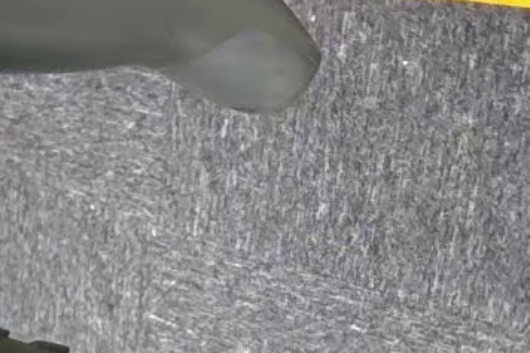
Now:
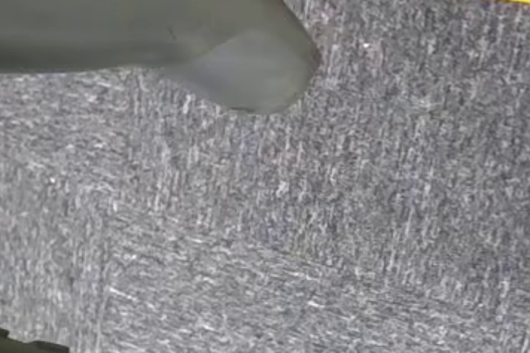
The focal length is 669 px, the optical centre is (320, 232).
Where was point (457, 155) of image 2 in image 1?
[503, 172]
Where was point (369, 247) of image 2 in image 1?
[413, 269]
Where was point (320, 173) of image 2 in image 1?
[361, 194]
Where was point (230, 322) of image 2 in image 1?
[270, 347]
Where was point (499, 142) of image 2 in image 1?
out of view
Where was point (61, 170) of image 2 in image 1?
[101, 197]
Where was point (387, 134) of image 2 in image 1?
[429, 152]
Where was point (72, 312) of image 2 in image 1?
[111, 339]
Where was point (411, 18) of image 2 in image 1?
[451, 33]
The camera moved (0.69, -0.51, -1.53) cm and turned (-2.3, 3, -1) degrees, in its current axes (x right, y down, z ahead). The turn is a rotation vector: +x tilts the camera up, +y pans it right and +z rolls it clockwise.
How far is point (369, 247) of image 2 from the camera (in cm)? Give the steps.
In image 1: (413, 269)
Lens distortion: small
With the camera's turn undone = (413, 269) rotated by (2.3, -3, 1) degrees = (377, 243)
Parallax in x = 377 − 369 = 8 px, too small to triangulate
Estimated depth ≈ 72.3 cm
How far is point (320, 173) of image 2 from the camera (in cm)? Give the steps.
In image 1: (361, 194)
Lens distortion: small
With the camera's turn undone = (361, 194) rotated by (2.3, -3, 1) degrees = (327, 167)
Parallax in x = 327 − 320 = 7 px, too small to triangulate
Estimated depth ≈ 72.7 cm
